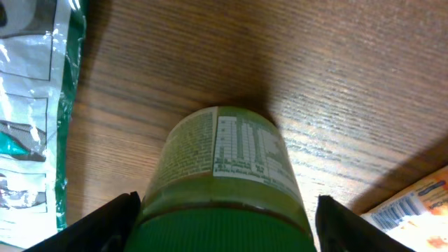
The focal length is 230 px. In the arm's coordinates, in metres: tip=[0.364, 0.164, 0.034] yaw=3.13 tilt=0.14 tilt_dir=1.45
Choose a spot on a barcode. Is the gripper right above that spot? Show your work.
Barcode: at (388, 218)
Spot straight below the gripper: (223, 146)
Gap right in the image: about 0.102 m
Gap up in the image: about -0.042 m
Image right, in the arm's axes = (cos(yaw), sin(yaw)) = (cos(3.13), sin(3.13)) = (-1.000, 0.012)
Image up, in the arm's axes = (-sin(yaw), cos(yaw)) = (-0.012, -1.000)
Move = gap right * image right + gap up * image up = 0.102 * (-1.000, 0.012) + (-0.042) * (-0.012, -1.000) = (-0.101, 0.043) m
Target = tip + move = (0.364, 0.164) + (-0.101, 0.043) = (0.263, 0.207) m
Distance to move = sqrt((-0.101)^2 + 0.043^2) = 0.110 m
Lined up (within 0.02 m)? 0.110 >= 0.02, so no
